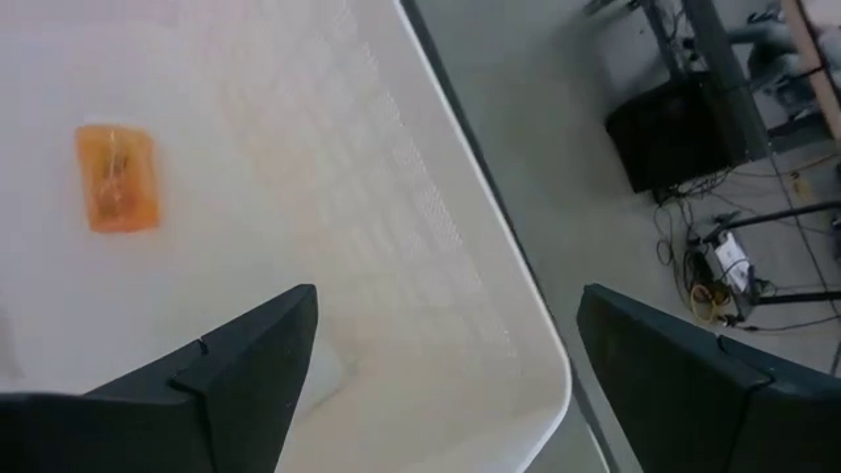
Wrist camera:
1. Depth of the orange container from the viewer?
A. 28.3cm
B. 62.1cm
A
2. What's your best estimate of how long the orange container is?
A. 3.9cm
B. 7.2cm
B
